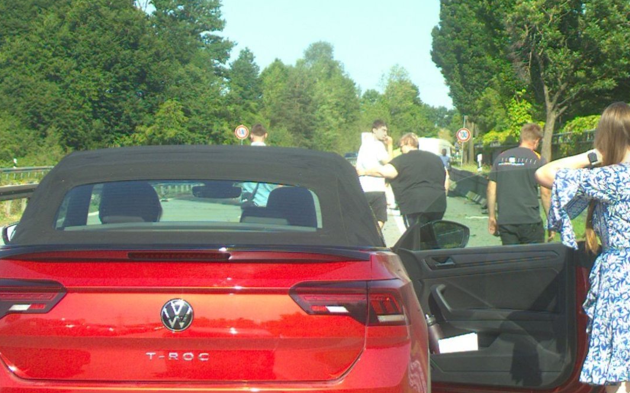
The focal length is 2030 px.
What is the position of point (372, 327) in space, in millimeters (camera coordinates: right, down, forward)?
(197, 444, 6943)

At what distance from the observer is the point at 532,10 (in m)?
63.6

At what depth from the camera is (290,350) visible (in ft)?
22.6

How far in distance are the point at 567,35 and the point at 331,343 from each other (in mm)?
47149

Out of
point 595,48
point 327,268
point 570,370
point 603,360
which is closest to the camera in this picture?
point 327,268

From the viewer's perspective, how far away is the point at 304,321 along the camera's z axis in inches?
272

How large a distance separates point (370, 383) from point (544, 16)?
158ft

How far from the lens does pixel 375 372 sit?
6.90 metres

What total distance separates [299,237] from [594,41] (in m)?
48.2

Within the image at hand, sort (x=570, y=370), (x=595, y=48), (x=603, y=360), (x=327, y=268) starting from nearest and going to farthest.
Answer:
(x=327, y=268), (x=603, y=360), (x=570, y=370), (x=595, y=48)

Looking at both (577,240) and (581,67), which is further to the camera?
(581,67)

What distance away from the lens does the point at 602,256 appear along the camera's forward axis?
27.0 ft

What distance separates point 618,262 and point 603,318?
0.82 ft

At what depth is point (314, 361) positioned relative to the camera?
272 inches

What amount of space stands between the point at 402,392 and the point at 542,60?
48205 mm

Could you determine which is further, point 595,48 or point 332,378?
point 595,48

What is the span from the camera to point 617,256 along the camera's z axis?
8.18 m

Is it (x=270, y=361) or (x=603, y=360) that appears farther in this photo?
(x=603, y=360)

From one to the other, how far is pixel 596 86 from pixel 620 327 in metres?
46.6

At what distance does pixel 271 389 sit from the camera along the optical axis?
22.6ft

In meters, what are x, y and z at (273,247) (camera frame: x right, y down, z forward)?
(-0.14, 0.18, 7.00)

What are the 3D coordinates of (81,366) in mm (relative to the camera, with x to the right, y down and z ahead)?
(-793, 572, 6893)

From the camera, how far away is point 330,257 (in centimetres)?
708
